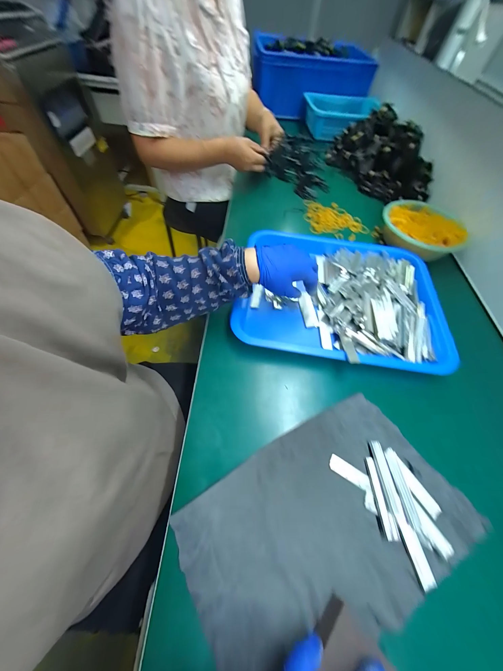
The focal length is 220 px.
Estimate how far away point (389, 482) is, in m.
0.294
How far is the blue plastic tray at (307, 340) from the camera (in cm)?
44.1
